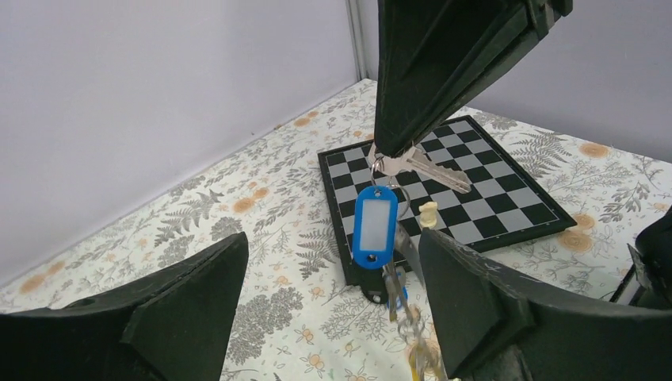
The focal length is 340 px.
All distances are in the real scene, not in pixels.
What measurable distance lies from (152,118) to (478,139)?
63.4cm

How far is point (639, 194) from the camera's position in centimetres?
49.0

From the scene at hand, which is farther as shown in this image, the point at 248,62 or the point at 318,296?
the point at 248,62

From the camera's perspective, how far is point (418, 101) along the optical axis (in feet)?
0.487

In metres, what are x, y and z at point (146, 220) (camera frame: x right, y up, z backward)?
(-0.378, -0.051, -0.668)

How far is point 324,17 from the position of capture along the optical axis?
0.832 m

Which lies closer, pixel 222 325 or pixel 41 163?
pixel 222 325

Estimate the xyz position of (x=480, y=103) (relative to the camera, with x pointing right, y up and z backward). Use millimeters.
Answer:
(313, 198, -743)

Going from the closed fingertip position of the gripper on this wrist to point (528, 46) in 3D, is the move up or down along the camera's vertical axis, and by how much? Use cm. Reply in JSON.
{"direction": "up", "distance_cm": 8.2}

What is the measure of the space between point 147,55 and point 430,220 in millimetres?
585

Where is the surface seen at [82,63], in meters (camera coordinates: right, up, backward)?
(-0.432, 0.222, -0.571)

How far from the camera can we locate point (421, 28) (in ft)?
0.469

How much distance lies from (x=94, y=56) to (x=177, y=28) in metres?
0.150

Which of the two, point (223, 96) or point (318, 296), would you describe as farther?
point (223, 96)

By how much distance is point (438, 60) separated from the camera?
5.54 inches

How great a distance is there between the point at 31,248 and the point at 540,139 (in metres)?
0.973

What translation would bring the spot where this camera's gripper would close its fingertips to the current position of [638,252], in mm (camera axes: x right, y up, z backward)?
(283, -35, -165)

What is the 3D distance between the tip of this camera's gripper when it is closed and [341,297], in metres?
0.332

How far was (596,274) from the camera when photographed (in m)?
0.414

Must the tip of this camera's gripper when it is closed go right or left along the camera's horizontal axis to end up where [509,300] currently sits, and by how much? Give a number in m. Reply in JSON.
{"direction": "right", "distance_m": 0.040}

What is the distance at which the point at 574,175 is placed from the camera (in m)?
0.540

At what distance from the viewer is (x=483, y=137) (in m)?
0.626

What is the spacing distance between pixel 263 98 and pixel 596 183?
2.246ft

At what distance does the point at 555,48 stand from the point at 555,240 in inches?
13.44

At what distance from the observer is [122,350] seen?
0.063m

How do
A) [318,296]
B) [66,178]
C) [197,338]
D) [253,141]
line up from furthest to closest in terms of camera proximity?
[253,141], [66,178], [318,296], [197,338]

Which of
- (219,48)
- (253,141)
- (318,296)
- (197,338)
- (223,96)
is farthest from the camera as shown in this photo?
(253,141)
